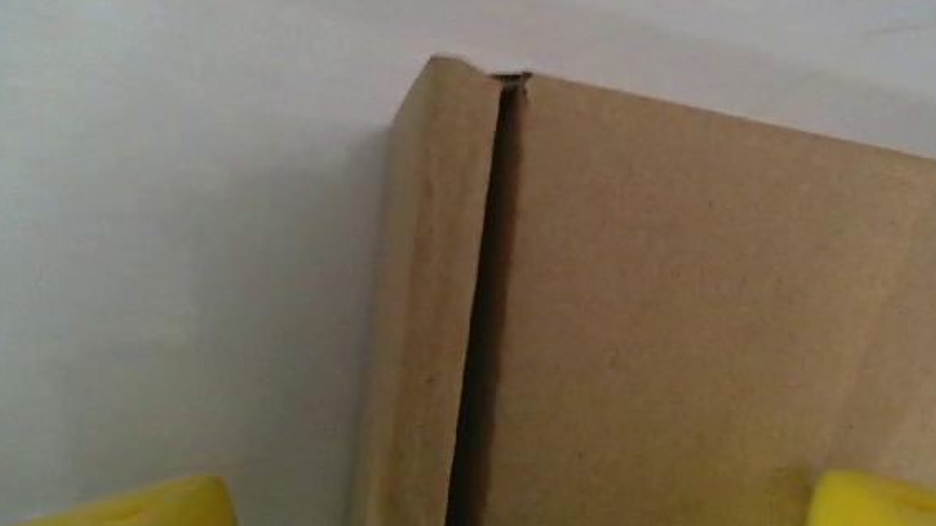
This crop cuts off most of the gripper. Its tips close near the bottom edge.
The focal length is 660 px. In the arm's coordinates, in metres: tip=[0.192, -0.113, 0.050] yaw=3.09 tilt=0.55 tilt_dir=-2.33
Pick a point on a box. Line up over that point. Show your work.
Box: pixel (711, 380)
Where the gripper would land: (521, 505)
Gap right in the image ≈ 0.024 m
Gap up in the image ≈ 0.017 m
Image right, in the arm's axes = (cos(yaw), sin(yaw)) = (cos(3.09), sin(3.09)) = (-0.999, 0.052)
Image up, in the arm's axes = (-sin(yaw), cos(yaw)) = (-0.052, -0.999)
Move = gap right × image right + gap up × image up = 0.024 × (-0.999, 0.052) + 0.017 × (-0.052, -0.999) = (-0.025, -0.016) m
New position = tip + move = (0.192, -0.113) + (-0.025, -0.016) = (0.167, -0.129) m
Length of the move = √((-0.025)² + (-0.016)²) = 0.030 m
Lined up before moving (within 0.02 m)? 0.030 ≥ 0.02, so no
